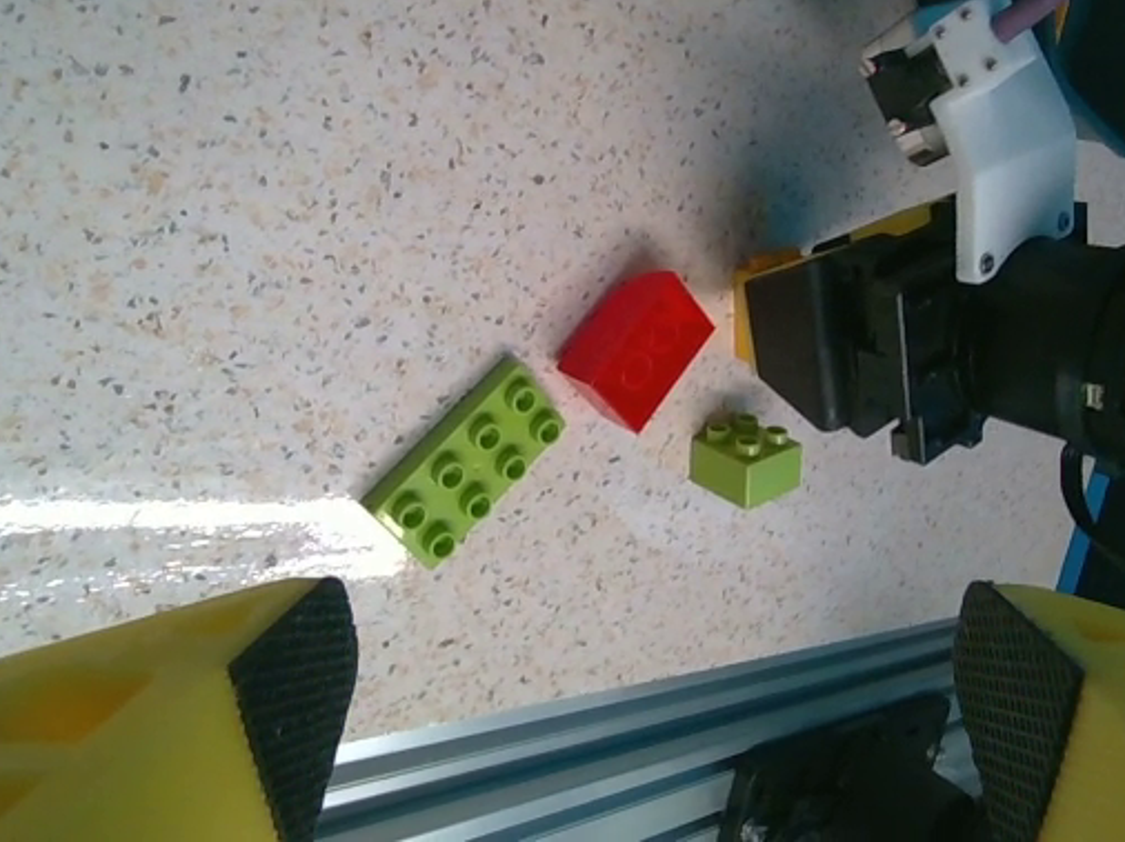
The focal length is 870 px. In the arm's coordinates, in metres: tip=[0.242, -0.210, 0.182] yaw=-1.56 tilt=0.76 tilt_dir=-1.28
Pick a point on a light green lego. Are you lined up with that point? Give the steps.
Light green lego: pixel (447, 485)
Where the gripper would land if lowered vertically: (196, 304)
Offset right in the picture ≈ 0.058 m
Offset up in the picture ≈ -0.066 m
Picture right, in the arm's axes = (cos(yaw), sin(yaw)) = (cos(-1.56), sin(-1.56)) = (0.011, -1.000)
Picture up, in the arm's axes = (-sin(yaw), cos(yaw)) = (1.000, 0.011)
Move = offset right × picture right + offset up × picture up = 0.058 × (0.011, -1.000) + (-0.066) × (1.000, 0.011) = (-0.065, -0.059) m
New position = tip + move = (0.242, -0.210) + (-0.065, -0.059) = (0.177, -0.269) m
Distance to move = √((-0.065)² + (-0.059)²) = 0.088 m
Lined up (within 0.02 m)? 0.088 ≥ 0.02, so no
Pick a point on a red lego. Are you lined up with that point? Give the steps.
Red lego: pixel (645, 332)
Where the gripper would land if lowered vertically: (196, 304)
Offset right in the picture ≈ 0.128 m
Offset up in the picture ≈ -0.029 m
Picture right, in the arm's axes = (cos(yaw), sin(yaw)) = (cos(-1.56), sin(-1.56)) = (0.011, -1.000)
Picture up, in the arm's axes = (-sin(yaw), cos(yaw)) = (1.000, 0.011)
Move = offset right × picture right + offset up × picture up = 0.128 × (0.011, -1.000) + (-0.029) × (1.000, 0.011) = (-0.028, -0.128) m
New position = tip + move = (0.242, -0.210) + (-0.028, -0.128) = (0.214, -0.338) m
Distance to move = √((-0.028)² + (-0.128)²) = 0.131 m
Lined up (within 0.02 m)? 0.131 ≥ 0.02, so no
